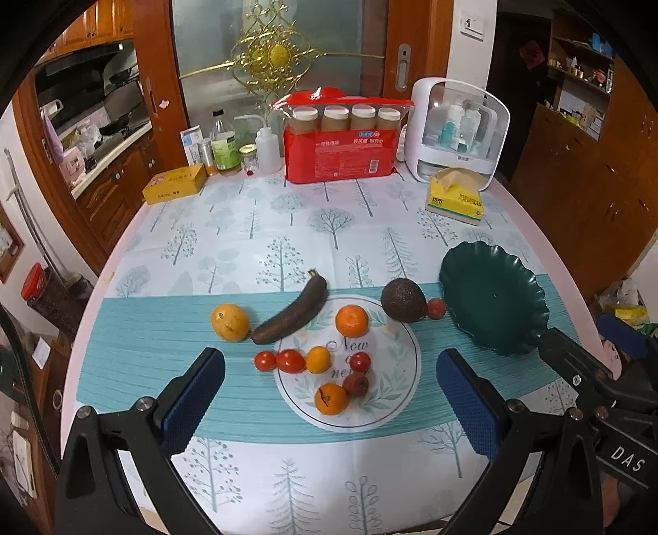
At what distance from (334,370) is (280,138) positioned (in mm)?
602

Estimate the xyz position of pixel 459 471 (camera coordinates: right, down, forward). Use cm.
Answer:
(16.9, 24.7, 22.0)

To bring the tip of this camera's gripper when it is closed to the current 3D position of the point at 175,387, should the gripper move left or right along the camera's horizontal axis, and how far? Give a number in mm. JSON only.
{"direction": "left", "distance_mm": 56}

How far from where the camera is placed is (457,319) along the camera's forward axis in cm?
33.6

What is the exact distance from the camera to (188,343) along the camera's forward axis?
1.100 ft

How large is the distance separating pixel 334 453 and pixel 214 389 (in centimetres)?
23.0

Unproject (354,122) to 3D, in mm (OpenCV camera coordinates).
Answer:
(61, -351, 488)

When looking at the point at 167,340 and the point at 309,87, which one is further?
the point at 309,87

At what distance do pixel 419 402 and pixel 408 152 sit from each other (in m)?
0.605

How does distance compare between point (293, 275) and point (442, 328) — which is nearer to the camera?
point (442, 328)

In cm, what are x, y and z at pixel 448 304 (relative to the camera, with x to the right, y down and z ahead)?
(18.3, 3.8, 35.1)

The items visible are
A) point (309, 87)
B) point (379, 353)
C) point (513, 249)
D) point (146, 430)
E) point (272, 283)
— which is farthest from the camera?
point (309, 87)

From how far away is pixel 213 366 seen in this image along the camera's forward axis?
97 mm

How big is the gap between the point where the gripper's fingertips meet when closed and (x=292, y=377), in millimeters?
210

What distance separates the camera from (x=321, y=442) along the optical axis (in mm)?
259

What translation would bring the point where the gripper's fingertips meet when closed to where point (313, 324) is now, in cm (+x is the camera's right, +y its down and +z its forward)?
(-2.1, 3.1, 23.2)

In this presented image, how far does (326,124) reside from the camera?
18.72 inches

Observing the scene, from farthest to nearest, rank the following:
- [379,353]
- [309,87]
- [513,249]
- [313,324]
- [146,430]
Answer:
[309,87] > [513,249] > [313,324] > [379,353] > [146,430]

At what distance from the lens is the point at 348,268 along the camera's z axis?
428 mm

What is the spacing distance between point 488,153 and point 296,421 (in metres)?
0.737

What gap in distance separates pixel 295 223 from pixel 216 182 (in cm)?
31.5

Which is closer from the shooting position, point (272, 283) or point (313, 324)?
point (313, 324)

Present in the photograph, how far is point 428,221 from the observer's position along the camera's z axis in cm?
51.2

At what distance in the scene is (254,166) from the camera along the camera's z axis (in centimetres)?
64.0

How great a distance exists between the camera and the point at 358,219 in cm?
50.8

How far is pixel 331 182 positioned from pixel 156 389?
58.0 centimetres

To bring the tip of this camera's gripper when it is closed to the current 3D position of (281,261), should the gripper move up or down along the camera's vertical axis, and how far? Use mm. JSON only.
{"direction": "up", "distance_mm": 64}
